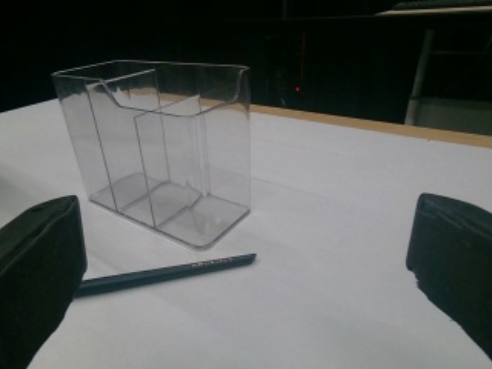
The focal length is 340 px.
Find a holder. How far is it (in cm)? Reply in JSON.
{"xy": [156, 154], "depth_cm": 19.4}
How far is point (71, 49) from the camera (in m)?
1.095
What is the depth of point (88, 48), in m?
1.152
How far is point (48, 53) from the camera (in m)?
1.028
